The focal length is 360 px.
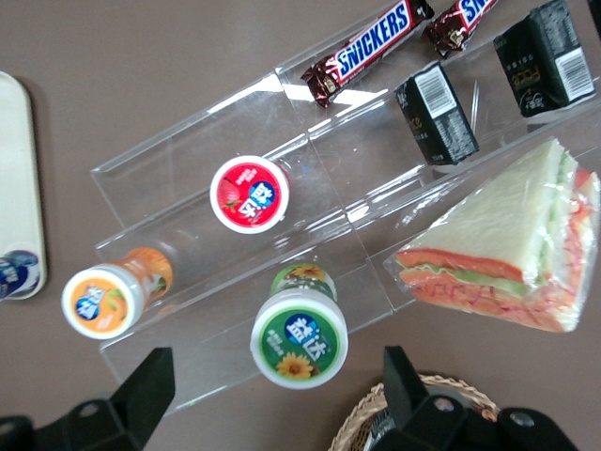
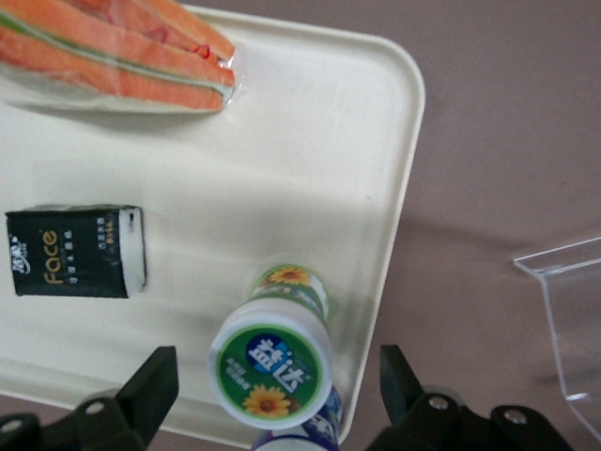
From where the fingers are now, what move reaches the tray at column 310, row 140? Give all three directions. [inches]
0.5 in right, 3.8 in up, 3.0 in forward
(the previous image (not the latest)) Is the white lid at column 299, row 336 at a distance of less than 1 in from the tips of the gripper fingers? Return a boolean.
False
